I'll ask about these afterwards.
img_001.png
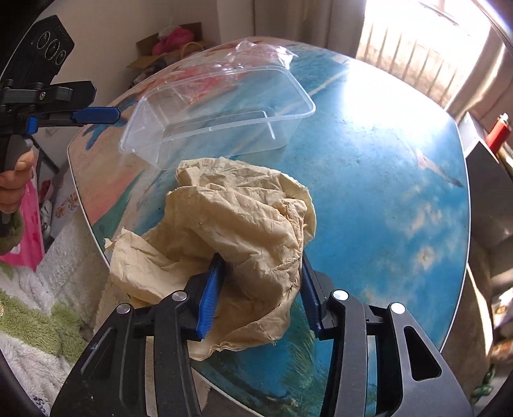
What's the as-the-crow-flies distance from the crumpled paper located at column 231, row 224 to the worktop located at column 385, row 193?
0.125 m

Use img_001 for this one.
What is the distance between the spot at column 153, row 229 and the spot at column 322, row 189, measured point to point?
0.121 m

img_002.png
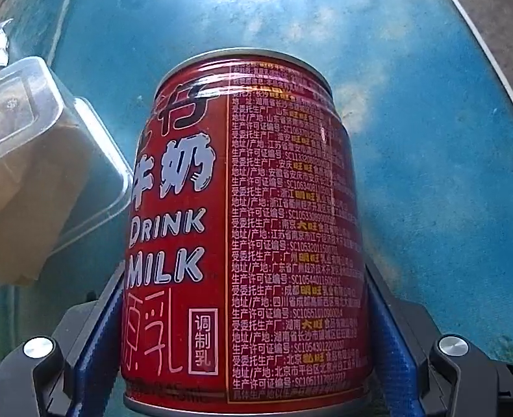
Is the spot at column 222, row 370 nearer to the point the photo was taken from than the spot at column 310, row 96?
yes

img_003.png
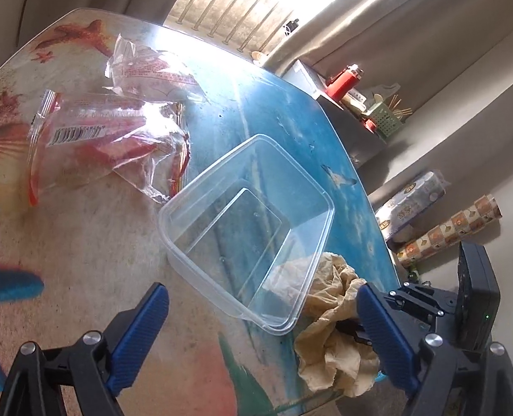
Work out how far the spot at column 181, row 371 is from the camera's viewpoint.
0.131 m

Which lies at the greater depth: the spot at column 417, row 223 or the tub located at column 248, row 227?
the spot at column 417, row 223

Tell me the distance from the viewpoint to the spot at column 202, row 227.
0.201 m

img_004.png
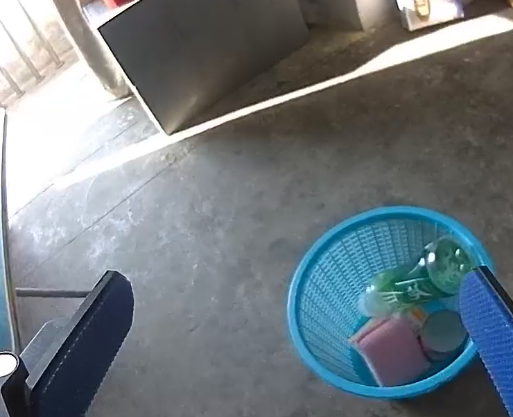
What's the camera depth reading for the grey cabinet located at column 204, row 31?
1.082 m

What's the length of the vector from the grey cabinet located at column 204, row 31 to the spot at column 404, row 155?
0.629 m

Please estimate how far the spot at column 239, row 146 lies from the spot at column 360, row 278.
0.574 m

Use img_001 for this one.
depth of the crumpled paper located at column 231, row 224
0.098 m

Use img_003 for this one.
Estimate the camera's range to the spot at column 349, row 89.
0.942 m

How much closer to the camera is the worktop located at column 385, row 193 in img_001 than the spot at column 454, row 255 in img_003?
1.169 m

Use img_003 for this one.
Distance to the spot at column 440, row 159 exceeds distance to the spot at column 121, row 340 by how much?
1.076 m

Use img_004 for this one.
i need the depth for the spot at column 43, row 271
1.053 m

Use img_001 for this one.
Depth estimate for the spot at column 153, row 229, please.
0.115 m

